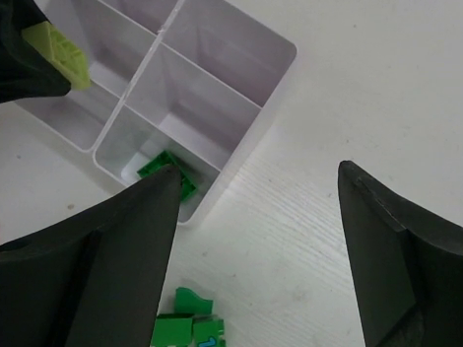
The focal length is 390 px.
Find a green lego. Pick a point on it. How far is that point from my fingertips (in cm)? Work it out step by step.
Where the fingertips would meet: pixel (259, 171), depth ≈ 14.9 cm
Green lego: pixel (188, 303), depth ≈ 32.3 cm
Forward = object depth − fingertip depth = 32.3 − 14.9 = 17.4 cm
Right of the fingertips ≈ -6.5 cm
Down from the fingertips ≈ 13.3 cm
Total distance = √(forward² + right² + down²) = √(17.4² + (-6.5)² + 13.3²) = 22.8 cm
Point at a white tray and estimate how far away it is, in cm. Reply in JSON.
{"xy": [188, 73], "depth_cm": 30.9}
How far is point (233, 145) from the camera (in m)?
0.382
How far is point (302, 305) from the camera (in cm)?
34.5
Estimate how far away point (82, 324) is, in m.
0.072
